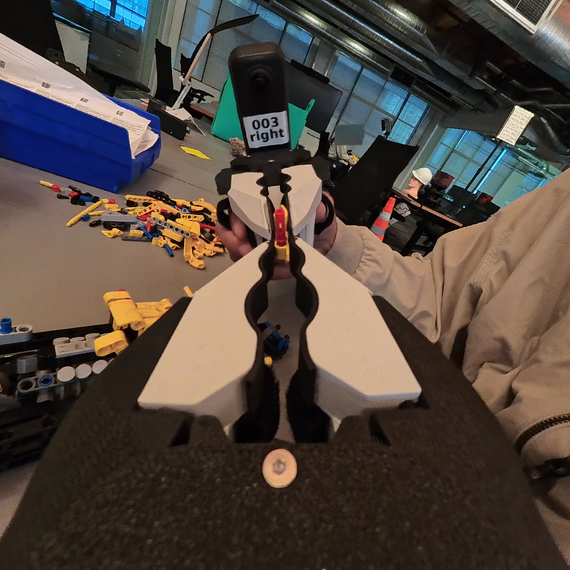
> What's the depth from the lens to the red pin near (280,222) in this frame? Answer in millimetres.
132
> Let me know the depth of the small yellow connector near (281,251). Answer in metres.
0.137
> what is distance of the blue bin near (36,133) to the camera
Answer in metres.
0.376
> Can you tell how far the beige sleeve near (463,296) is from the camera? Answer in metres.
0.363
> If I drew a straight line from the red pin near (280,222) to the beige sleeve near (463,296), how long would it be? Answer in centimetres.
32.7
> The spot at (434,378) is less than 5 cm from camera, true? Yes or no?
No
